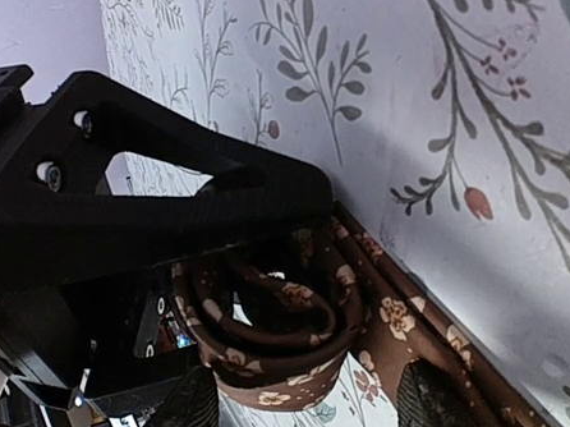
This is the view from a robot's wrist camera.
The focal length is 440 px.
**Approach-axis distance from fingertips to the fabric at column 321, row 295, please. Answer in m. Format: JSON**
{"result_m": 0.019}

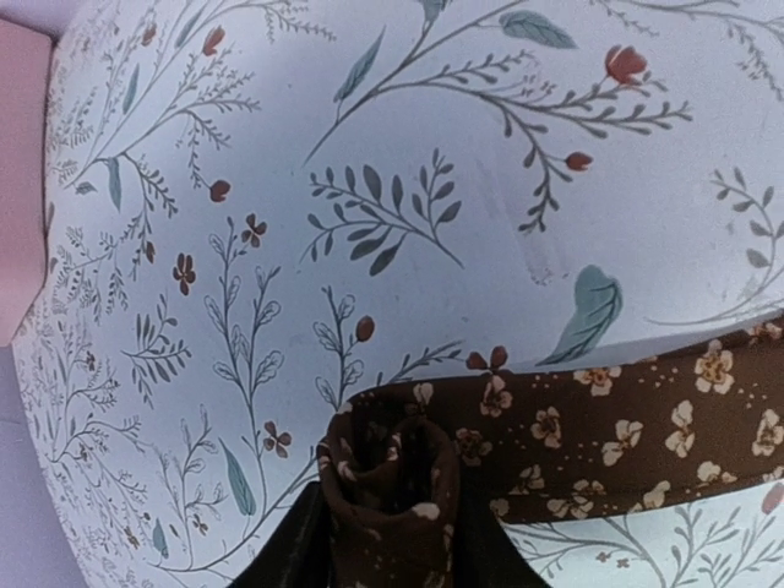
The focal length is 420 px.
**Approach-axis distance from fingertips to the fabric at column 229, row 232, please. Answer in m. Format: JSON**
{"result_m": 0.081}

